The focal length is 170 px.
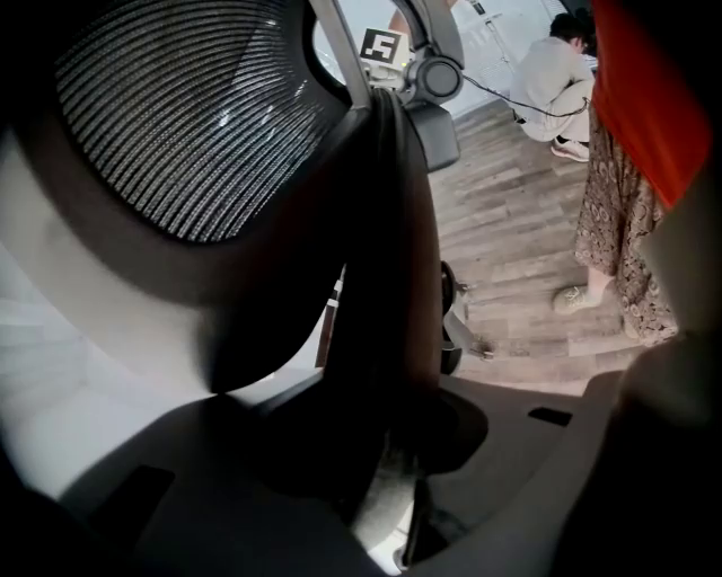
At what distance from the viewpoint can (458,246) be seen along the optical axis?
3.272 feet

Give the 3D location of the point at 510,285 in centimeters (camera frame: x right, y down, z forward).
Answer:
(76.9, -1.0, 71.3)

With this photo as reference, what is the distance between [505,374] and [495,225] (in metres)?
0.829

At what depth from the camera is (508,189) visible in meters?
0.803

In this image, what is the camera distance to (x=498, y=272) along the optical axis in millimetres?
778

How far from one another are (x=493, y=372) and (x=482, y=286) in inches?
17.88

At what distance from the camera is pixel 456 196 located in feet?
3.607

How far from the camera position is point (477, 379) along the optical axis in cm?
70.7

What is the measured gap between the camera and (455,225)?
1.050 metres

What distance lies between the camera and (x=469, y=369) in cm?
75.4

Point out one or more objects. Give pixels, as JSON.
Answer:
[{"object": "backrest", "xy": [384, 283]}, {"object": "mesh headrest", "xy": [182, 114]}]

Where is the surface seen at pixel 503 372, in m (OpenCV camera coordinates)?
(0.683, 0.408, 0.625)

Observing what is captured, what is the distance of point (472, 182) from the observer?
102.2 cm
